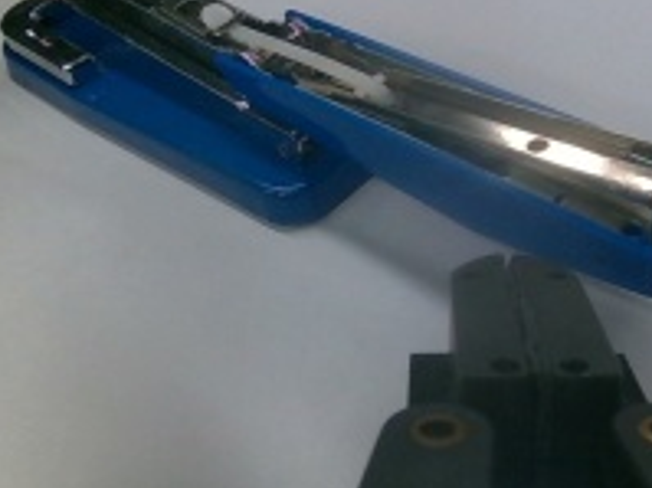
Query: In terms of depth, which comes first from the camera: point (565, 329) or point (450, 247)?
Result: point (565, 329)
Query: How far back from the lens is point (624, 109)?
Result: approximately 18.4 centimetres
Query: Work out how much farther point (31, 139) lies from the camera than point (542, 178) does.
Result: approximately 9.7 centimetres
